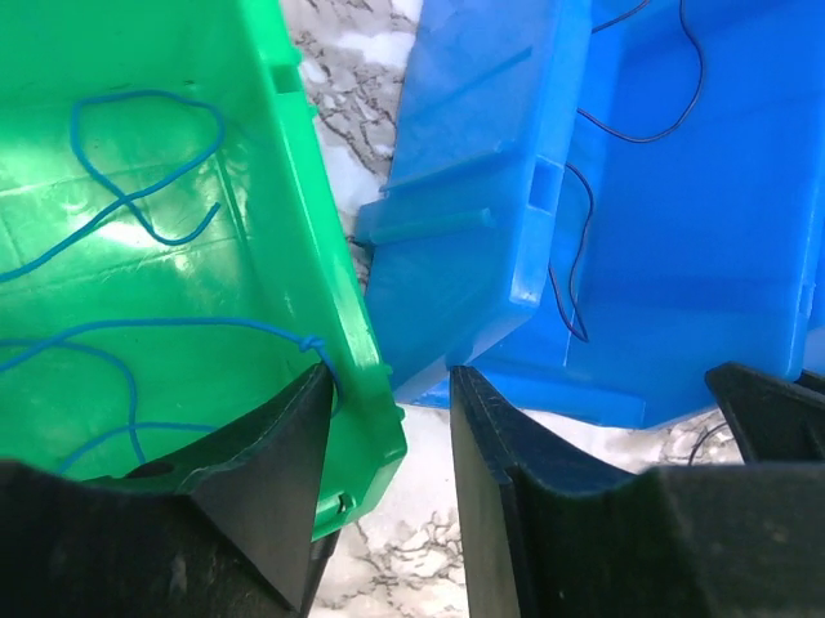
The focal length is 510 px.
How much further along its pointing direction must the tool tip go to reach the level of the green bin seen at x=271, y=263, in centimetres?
5.1
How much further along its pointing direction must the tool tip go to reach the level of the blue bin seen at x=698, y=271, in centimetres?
8.5
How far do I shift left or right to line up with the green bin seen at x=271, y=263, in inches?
1.8 to the left
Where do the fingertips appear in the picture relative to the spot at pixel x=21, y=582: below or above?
above
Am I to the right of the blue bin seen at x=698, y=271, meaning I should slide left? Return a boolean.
false
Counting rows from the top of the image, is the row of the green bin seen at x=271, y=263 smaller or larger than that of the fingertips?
smaller
